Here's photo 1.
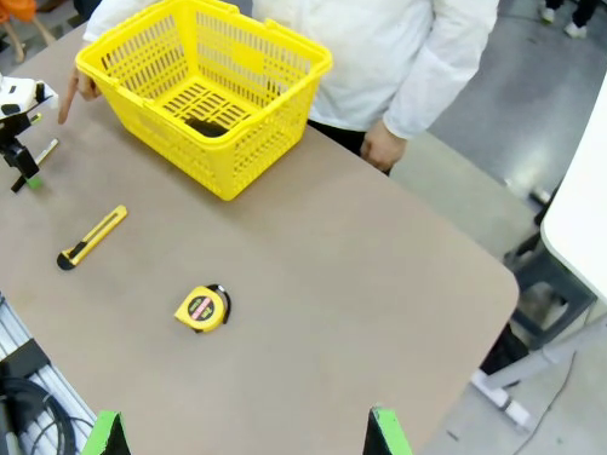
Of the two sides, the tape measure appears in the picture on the left.
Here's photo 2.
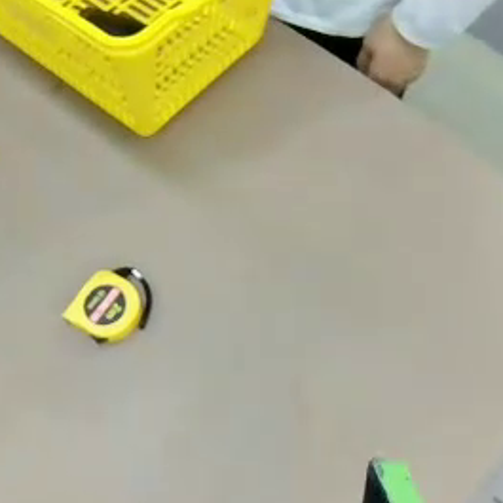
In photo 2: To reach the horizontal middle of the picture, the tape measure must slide right.
